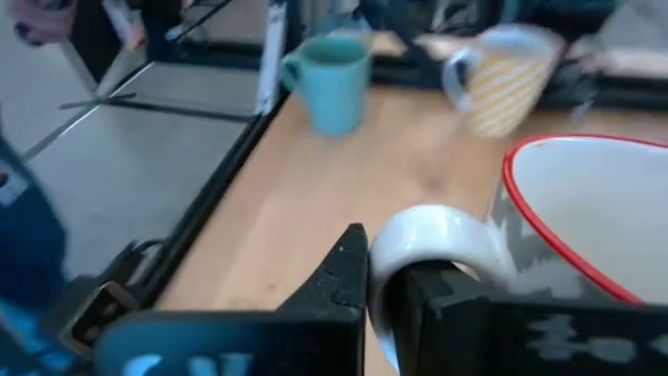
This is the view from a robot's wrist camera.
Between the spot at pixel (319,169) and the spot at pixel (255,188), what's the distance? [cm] They're about 7.7 cm apart.
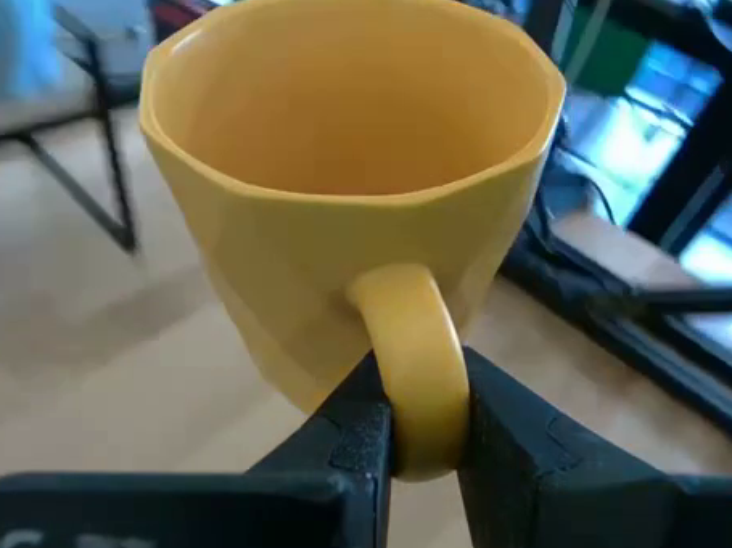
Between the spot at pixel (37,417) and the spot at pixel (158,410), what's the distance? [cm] They're about 7.2 cm apart.
